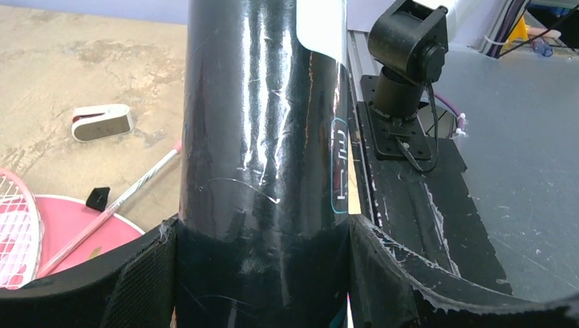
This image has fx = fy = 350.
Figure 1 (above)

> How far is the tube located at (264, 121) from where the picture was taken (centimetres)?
10.6 cm
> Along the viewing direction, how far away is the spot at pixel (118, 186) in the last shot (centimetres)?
35.8 cm
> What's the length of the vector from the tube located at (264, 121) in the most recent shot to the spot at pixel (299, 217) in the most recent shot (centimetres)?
3.1 cm
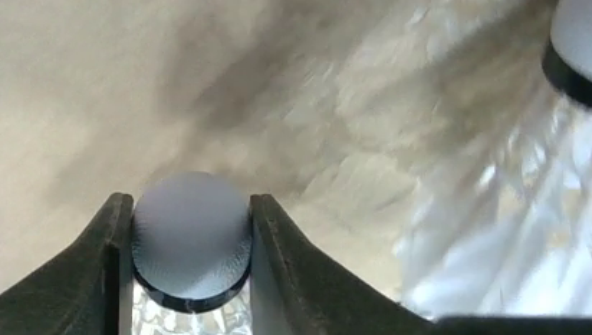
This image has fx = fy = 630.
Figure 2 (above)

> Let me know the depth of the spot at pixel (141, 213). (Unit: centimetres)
12.8 cm
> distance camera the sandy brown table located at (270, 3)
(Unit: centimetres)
11.8 cm
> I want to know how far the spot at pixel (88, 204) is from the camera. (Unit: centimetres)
19.9 cm
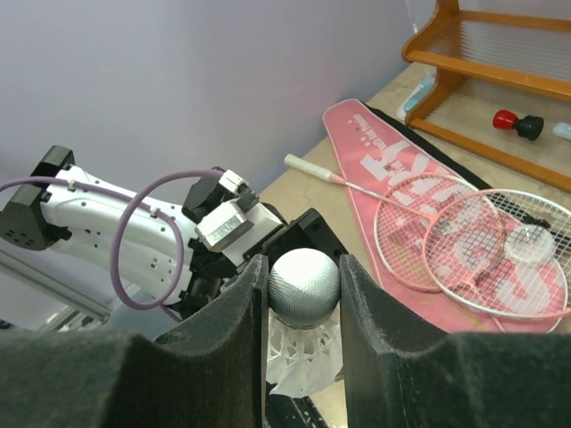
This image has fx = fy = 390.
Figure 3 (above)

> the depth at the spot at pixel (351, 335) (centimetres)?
9.2 cm
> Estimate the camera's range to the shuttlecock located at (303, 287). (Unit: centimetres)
12.3 cm
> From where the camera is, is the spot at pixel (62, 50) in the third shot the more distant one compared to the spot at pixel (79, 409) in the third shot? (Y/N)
Y
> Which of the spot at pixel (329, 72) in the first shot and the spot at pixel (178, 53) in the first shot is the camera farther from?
The spot at pixel (178, 53) in the first shot
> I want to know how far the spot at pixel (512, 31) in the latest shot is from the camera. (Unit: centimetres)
64.8 cm
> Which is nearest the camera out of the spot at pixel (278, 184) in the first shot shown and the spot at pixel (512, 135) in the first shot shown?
The spot at pixel (278, 184) in the first shot shown
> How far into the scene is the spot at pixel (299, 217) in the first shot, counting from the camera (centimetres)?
10.6 cm
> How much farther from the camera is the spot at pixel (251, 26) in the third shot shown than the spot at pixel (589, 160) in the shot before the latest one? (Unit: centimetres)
67.7 cm
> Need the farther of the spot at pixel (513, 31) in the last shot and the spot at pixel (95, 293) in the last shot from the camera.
The spot at pixel (95, 293) in the last shot
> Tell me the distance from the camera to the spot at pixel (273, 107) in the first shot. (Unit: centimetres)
10.6 cm
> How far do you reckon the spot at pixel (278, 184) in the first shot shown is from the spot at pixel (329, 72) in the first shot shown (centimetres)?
4.3 cm
